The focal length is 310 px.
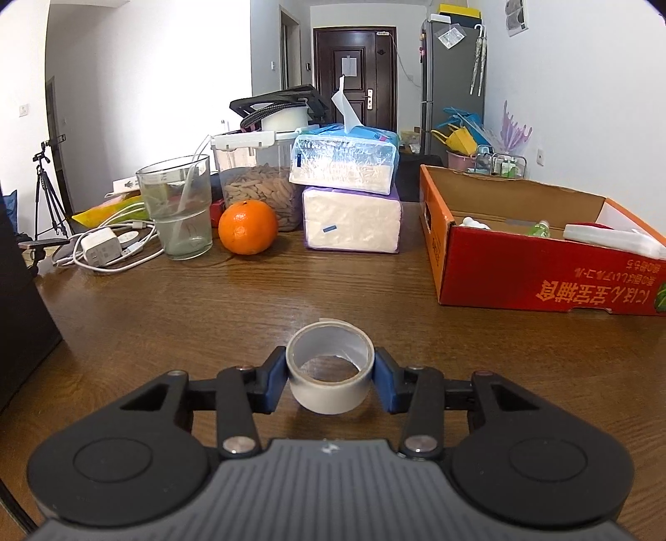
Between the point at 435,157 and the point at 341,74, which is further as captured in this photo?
the point at 341,74

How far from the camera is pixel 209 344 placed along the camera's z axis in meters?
0.209

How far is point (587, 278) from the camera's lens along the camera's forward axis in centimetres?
19.8

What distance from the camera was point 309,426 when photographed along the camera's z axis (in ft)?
0.507

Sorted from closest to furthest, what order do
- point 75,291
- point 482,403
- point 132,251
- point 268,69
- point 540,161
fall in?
point 482,403 → point 75,291 → point 132,251 → point 540,161 → point 268,69

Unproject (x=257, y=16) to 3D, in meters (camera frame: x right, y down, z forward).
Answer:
(-0.632, -2.215, 1.895)

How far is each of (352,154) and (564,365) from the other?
25.5cm

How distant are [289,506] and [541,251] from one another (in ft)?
0.765

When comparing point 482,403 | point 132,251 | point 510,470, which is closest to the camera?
point 510,470

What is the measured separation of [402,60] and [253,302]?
453.6 cm

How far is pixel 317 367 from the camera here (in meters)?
0.191

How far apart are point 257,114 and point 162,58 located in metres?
2.816

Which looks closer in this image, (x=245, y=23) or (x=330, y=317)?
(x=330, y=317)

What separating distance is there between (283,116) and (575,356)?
380 millimetres

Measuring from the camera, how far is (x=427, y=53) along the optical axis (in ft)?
7.007

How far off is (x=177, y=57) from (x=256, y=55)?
2.394 ft

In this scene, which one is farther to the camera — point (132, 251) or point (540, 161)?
point (540, 161)

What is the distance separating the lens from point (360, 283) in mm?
274

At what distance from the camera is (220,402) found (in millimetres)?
77

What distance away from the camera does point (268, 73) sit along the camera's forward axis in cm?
240.7

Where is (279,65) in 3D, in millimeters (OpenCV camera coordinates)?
(-539, -2194, 2660)

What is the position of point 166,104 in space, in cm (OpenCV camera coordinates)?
(-150.1, -157.0, 221.0)

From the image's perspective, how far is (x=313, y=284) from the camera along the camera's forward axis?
0.900ft
